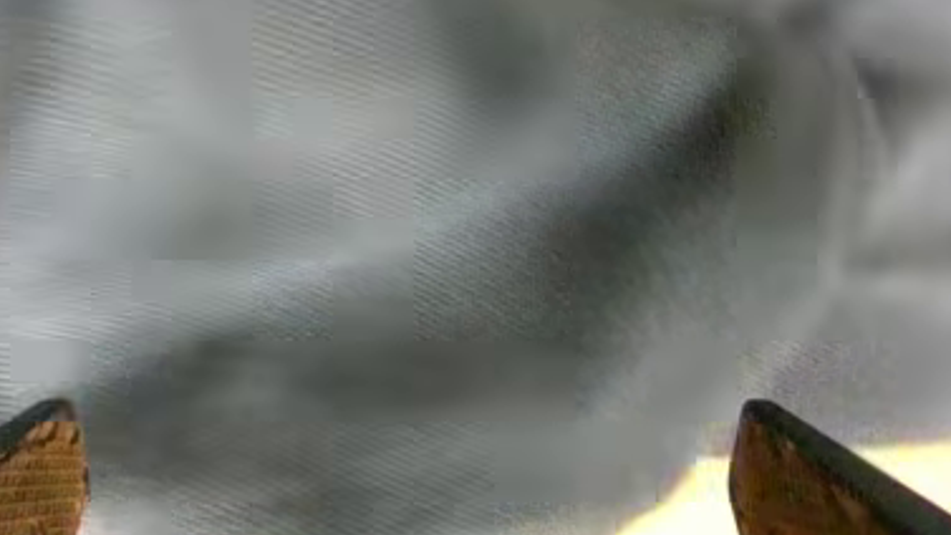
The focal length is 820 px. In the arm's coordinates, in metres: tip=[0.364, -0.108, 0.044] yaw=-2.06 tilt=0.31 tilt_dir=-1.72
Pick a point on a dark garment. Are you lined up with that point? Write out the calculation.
Dark garment: pixel (288, 127)
Spot straight below the gripper: (319, 234)
Offset right in the picture ≈ -0.004 m
Offset up in the picture ≈ 0.020 m
Picture right, in the arm's axes = (cos(yaw), sin(yaw)) = (cos(-2.06), sin(-2.06)) = (-0.470, -0.883)
Picture up, in the arm's axes = (-sin(yaw), cos(yaw)) = (0.883, -0.470)
Move = offset right × picture right + offset up × picture up = -0.004 × (-0.470, -0.883) + 0.020 × (0.883, -0.470) = (0.020, -0.006) m
Target = tip + move = (0.364, -0.108) + (0.020, -0.006) = (0.384, -0.114) m
Length of the move = √(0.020² + (-0.006)²) = 0.021 m
Lined up (within 0.02 m)? 0.021 ≥ 0.02, so no
